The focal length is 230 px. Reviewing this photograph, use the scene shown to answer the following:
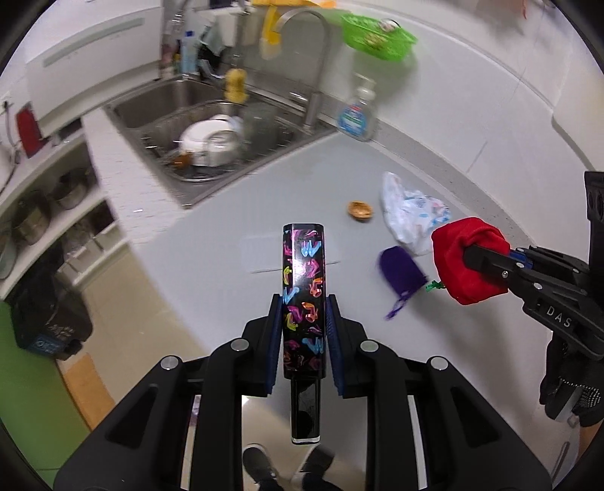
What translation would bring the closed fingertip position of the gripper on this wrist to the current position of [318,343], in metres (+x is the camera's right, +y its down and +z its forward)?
(0.008, 0.013, -0.026)

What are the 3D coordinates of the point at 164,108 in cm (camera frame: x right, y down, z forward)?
(-55.8, -55.3, 69.9)

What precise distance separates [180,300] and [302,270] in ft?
0.593

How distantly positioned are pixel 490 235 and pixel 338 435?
8.98 inches

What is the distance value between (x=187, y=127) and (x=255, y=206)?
0.416m

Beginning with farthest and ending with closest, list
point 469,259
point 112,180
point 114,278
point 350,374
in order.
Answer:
1. point 114,278
2. point 112,180
3. point 469,259
4. point 350,374

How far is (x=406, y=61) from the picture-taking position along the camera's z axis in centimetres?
34.1

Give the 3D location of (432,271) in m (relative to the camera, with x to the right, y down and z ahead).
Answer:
(0.198, 0.041, 0.311)

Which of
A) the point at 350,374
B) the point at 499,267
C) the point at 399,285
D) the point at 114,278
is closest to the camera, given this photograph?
the point at 350,374

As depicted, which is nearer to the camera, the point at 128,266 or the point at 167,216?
the point at 167,216

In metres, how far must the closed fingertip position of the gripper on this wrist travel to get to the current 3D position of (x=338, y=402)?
0.146

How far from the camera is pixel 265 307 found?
9.55 inches

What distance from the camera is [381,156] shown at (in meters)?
0.475

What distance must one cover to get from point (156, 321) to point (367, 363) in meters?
1.164

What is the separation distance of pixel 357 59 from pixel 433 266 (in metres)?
0.481

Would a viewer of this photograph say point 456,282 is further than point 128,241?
No

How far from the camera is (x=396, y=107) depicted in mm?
430

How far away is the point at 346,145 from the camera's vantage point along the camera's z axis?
0.473 m

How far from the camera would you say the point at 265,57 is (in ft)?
1.168

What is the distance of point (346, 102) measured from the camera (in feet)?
1.503

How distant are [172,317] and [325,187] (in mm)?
979

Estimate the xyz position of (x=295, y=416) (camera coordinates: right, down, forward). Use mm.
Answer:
(-4, 90, 98)

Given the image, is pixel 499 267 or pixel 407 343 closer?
pixel 499 267

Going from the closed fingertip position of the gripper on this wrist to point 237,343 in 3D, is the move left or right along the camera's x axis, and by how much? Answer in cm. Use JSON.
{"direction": "left", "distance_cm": 2.3}

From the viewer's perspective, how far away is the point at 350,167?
1.383 ft

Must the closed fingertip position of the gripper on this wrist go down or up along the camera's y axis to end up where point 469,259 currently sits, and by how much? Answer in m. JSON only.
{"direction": "up", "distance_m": 0.024}

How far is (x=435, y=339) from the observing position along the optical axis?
9.78 inches
